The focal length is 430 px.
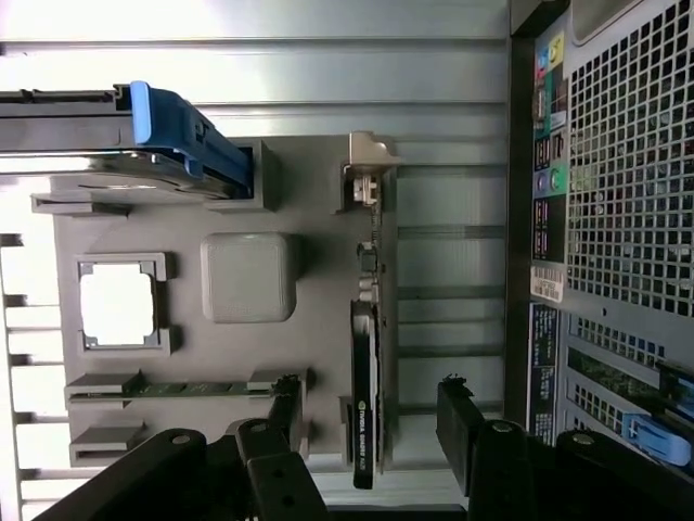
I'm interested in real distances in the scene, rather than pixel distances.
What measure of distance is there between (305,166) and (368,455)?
0.172 m

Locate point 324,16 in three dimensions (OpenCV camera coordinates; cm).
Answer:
(-1.3, -15.7, 26.7)

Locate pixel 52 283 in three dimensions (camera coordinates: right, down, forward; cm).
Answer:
(-19.4, 1.2, 28.0)

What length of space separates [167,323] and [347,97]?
0.186 m

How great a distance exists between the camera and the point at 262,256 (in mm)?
134

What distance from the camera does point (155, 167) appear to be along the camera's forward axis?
0.137 m

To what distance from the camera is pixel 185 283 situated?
0.897 feet

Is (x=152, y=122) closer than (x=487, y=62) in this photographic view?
Yes

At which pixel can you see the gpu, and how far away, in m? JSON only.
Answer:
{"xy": [365, 413], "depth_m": 0.206}

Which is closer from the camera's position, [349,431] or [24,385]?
[349,431]

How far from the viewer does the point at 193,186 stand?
17.6 cm

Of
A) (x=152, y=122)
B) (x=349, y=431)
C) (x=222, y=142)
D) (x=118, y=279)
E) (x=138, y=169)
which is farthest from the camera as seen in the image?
(x=118, y=279)

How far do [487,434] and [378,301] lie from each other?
10.4 cm

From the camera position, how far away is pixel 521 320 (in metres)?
0.269

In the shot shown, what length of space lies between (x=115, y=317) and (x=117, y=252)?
0.041 metres

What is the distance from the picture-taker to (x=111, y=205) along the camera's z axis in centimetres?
25.2

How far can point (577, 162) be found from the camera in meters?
0.215

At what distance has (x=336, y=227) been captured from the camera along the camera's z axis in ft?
0.898
